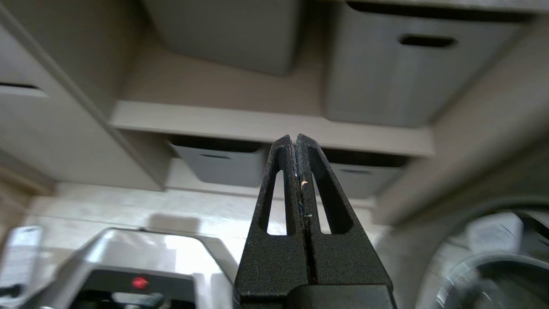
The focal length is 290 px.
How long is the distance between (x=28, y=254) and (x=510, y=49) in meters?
1.32

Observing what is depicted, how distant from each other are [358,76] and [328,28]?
183mm

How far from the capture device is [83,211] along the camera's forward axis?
1011 mm

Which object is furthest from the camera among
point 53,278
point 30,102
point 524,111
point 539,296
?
point 53,278

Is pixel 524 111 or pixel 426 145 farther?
pixel 426 145

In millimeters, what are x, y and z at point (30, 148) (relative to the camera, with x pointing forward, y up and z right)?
(793, 17, -677)

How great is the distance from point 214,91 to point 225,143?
7.74 inches

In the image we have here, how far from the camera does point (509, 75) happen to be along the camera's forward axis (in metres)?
0.43

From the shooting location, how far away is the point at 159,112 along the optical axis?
0.67 meters

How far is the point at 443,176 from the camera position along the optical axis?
63.1 cm

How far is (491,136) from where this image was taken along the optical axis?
0.48 meters

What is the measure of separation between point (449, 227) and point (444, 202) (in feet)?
0.38

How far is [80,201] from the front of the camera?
1.02m

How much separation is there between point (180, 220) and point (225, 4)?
28.38 inches

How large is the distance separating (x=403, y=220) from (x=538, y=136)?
0.53 metres

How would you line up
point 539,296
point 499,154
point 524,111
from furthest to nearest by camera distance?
point 499,154, point 524,111, point 539,296

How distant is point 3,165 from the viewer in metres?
0.84

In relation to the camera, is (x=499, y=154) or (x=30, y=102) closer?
(x=499, y=154)

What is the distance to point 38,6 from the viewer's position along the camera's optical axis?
0.44 metres

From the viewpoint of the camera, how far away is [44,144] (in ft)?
2.45

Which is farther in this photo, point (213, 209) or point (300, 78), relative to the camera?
point (213, 209)

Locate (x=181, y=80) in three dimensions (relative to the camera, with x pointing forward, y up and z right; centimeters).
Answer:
(70.9, 18.1, -22.7)

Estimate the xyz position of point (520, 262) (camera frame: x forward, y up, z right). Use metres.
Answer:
(0.372, -0.137, 0.311)
